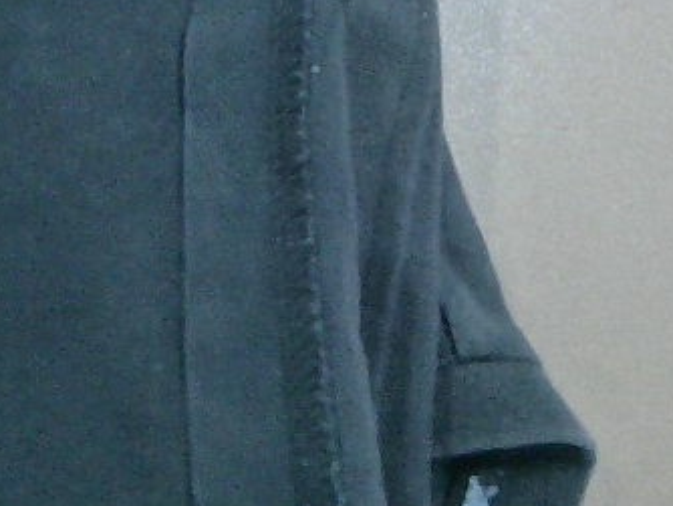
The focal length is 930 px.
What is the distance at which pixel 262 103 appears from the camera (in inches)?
6.27

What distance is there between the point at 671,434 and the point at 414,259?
0.067 metres

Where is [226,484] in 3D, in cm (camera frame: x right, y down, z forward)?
(-1.7, 3.7, 15.0)

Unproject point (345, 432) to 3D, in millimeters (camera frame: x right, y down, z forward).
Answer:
(1, 29, 150)

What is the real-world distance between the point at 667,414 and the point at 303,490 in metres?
0.080

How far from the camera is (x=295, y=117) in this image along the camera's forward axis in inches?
6.20

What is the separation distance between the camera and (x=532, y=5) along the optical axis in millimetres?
194

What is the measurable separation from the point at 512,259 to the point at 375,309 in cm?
3.6

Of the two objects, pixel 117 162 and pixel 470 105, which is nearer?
pixel 117 162

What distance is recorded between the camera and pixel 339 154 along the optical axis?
15.7 cm

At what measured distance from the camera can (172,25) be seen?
0.164 metres

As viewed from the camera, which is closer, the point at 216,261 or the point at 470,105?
the point at 216,261

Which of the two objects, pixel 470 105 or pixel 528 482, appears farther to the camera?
pixel 470 105

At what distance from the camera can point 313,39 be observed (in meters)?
0.155

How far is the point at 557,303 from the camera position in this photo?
183 mm

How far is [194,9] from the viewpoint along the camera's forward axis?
164mm

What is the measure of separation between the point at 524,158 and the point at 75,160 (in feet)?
0.285

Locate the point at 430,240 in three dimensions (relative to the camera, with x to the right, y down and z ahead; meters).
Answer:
(0.017, -0.002, 0.166)

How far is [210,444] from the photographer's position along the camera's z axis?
15.1cm

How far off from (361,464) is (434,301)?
0.106 ft
